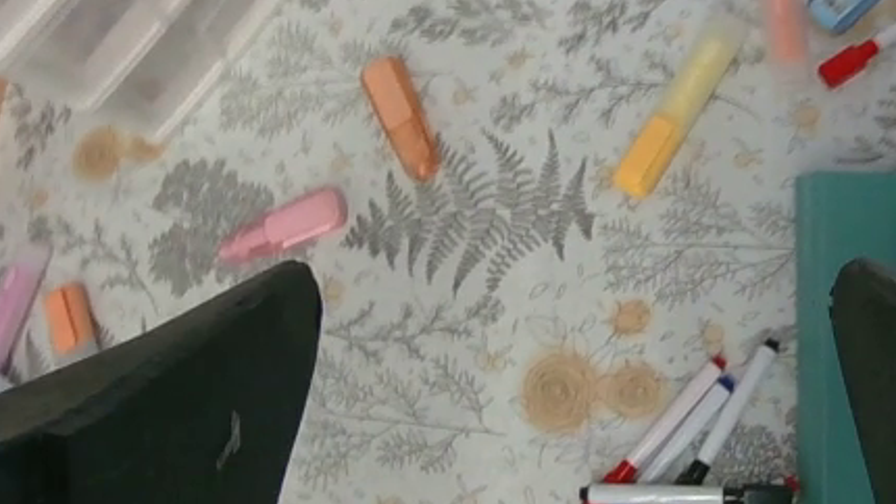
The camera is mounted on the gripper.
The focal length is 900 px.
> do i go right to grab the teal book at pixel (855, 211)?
yes
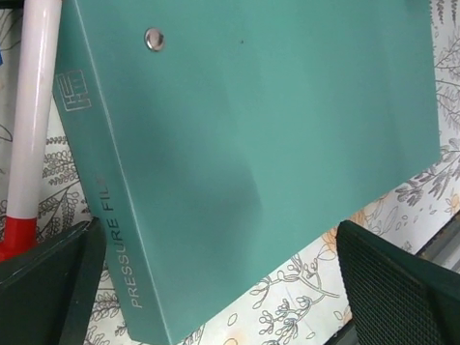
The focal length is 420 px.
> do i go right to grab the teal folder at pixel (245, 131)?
yes
